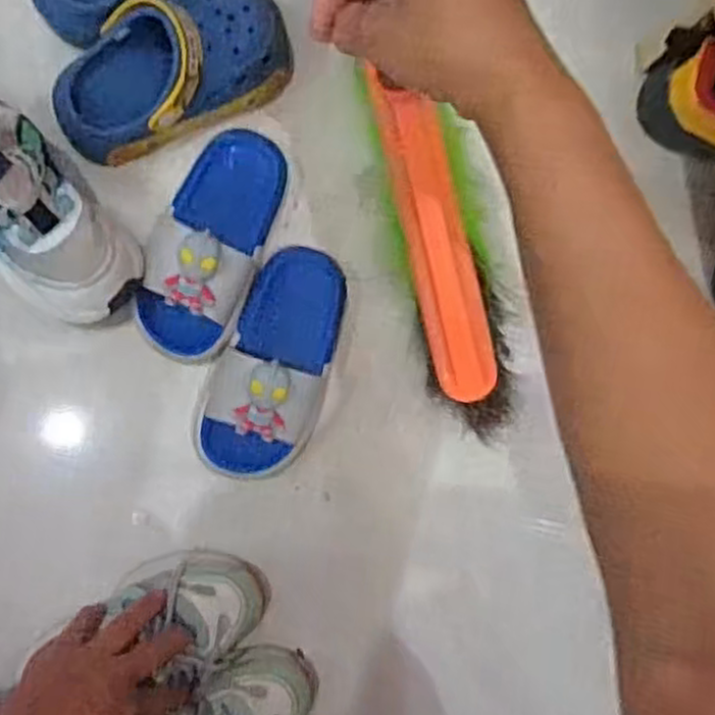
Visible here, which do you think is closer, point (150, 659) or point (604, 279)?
point (604, 279)

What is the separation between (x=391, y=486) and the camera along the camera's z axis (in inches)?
22.66

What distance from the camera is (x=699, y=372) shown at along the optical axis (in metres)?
0.265

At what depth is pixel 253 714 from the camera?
0.495m

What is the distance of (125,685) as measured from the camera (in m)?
0.421

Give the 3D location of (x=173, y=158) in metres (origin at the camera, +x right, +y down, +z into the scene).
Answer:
(-0.138, -0.147, 0.582)

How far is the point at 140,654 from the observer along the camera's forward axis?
458mm

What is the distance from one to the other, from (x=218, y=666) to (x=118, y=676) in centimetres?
10.5

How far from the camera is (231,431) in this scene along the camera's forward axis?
1.753 feet

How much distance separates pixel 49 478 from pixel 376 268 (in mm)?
288

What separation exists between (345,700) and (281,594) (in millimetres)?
94

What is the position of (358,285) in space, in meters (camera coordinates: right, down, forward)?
(-0.001, -0.053, 0.589)

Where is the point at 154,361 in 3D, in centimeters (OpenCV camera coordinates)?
(-14.8, 0.4, 55.2)

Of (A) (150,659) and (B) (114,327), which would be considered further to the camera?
(B) (114,327)

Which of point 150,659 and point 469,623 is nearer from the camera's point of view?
point 150,659

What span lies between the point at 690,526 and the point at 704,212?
17.72 inches

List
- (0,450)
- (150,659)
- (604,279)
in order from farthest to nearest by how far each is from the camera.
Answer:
(0,450), (150,659), (604,279)

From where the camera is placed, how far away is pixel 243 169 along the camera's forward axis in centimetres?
56.6

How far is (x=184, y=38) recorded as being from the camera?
51.6 centimetres

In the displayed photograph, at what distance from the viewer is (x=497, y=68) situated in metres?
0.304

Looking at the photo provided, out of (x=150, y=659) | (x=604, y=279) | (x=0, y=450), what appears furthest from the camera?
(x=0, y=450)

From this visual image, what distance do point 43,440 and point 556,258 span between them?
0.402 m
